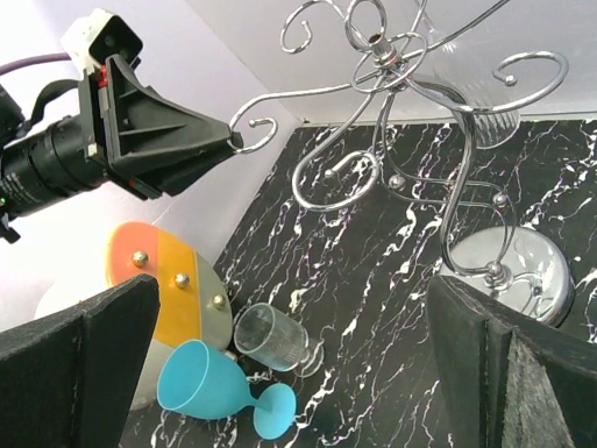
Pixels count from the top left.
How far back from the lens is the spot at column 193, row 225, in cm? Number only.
90.4
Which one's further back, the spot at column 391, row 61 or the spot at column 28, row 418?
spot at column 391, row 61
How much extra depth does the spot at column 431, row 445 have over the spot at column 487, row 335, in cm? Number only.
37.1
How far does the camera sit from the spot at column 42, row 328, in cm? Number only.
9.4
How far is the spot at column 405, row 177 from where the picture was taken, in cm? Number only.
69.8
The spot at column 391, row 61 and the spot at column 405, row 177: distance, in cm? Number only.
39.7
